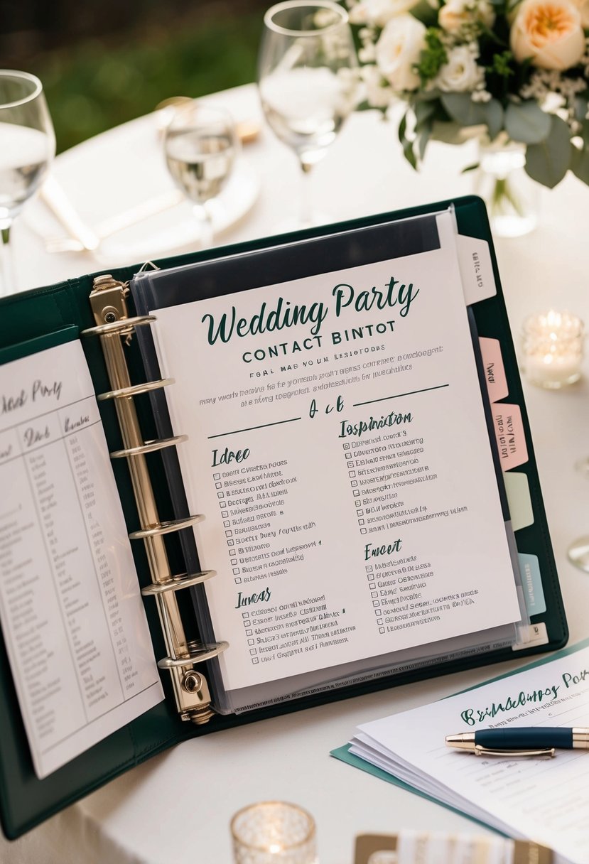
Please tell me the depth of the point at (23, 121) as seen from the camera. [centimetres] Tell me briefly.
That's 131.6 cm.
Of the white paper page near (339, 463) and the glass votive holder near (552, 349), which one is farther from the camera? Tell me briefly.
Looks like the glass votive holder.
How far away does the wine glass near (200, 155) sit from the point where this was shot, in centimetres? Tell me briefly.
It's 138.2 cm away.
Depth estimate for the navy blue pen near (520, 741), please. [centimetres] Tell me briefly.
It's 98.8 cm away.
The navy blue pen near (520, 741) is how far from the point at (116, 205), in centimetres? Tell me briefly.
Just about 79.0 cm.
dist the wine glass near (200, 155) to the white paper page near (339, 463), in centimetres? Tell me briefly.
approx 44.1 cm
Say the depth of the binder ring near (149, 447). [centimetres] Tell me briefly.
About 101.9 cm.
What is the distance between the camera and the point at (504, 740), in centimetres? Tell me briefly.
98.7 cm.
